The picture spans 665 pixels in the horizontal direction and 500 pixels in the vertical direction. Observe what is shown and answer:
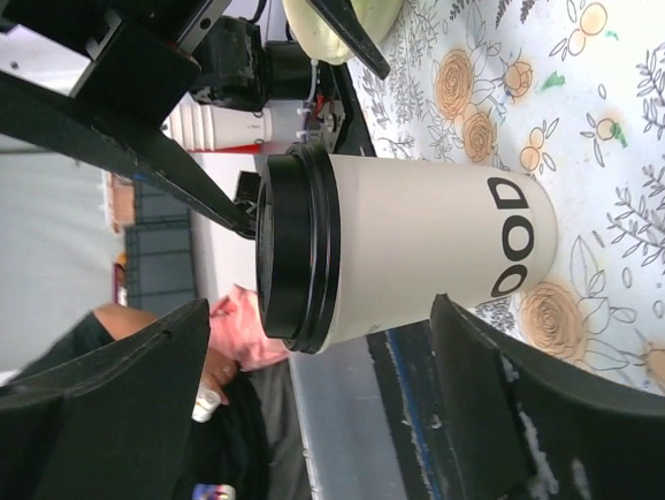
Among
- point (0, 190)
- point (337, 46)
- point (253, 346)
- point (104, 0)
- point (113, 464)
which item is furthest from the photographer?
point (0, 190)

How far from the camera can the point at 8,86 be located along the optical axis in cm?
15.5

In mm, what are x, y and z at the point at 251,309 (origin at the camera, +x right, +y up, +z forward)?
(-190, -138, 1054)

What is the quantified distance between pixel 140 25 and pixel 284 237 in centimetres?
11.7

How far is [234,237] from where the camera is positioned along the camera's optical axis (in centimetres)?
242.6

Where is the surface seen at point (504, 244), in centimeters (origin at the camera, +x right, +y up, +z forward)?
(7.1, 0.2, 18.8)

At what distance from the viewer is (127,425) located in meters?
0.089

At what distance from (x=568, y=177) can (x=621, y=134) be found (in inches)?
1.14

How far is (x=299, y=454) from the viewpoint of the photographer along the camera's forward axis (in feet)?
3.344

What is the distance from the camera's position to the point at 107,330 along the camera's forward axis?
116.3cm

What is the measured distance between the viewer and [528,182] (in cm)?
20.9

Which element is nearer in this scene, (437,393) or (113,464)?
(113,464)

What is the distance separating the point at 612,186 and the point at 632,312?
4.9 cm

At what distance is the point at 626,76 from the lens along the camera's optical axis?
0.165 m

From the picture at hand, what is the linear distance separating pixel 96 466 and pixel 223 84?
41.8 cm

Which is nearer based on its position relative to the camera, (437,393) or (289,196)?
(289,196)

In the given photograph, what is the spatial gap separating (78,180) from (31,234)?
0.407 metres

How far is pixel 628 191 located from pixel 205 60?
38.7 cm

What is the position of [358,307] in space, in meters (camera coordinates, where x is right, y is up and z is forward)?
(0.010, -0.021, 0.168)

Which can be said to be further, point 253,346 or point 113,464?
point 253,346

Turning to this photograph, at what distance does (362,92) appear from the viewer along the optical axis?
0.400 metres

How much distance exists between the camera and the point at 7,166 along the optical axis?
8.412ft

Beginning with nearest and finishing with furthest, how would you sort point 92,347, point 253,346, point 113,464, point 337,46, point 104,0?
1. point 113,464
2. point 104,0
3. point 337,46
4. point 253,346
5. point 92,347
